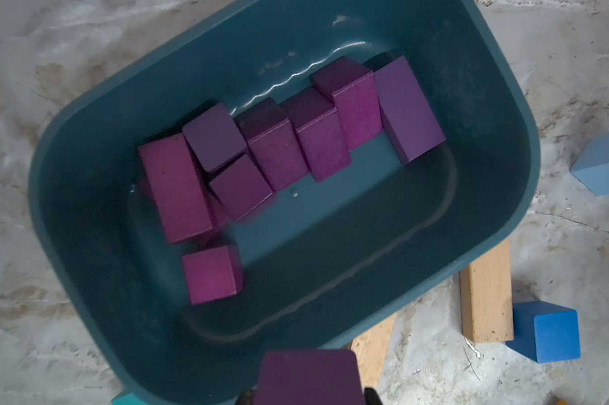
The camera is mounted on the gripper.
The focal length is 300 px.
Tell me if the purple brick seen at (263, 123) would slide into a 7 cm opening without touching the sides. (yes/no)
Yes.

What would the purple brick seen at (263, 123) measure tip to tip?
5.4 cm.

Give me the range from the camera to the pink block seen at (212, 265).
18.2 cm.

